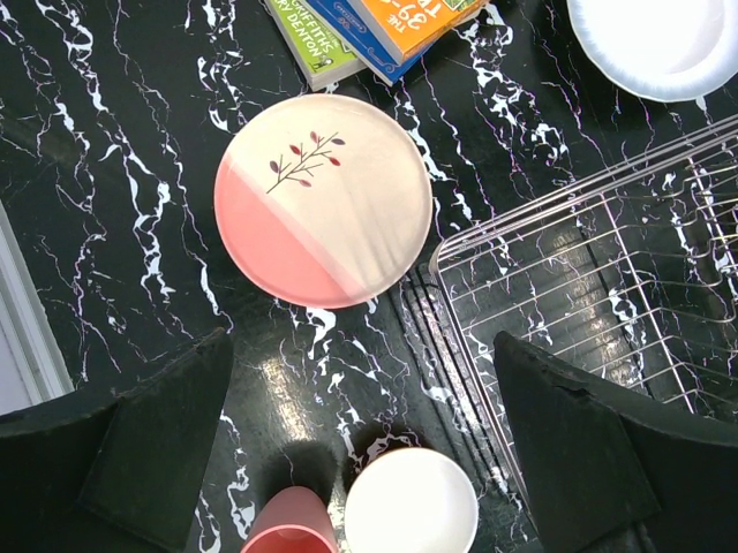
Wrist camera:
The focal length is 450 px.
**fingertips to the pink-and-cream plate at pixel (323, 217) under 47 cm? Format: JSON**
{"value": true}

